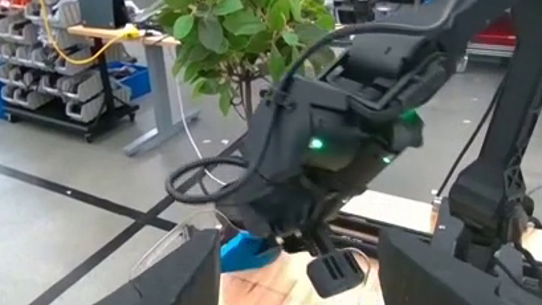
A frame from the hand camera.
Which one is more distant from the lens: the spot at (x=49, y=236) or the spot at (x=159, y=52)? The spot at (x=159, y=52).
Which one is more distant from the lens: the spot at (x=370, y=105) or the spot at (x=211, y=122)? The spot at (x=211, y=122).
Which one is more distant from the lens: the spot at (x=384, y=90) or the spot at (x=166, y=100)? The spot at (x=166, y=100).
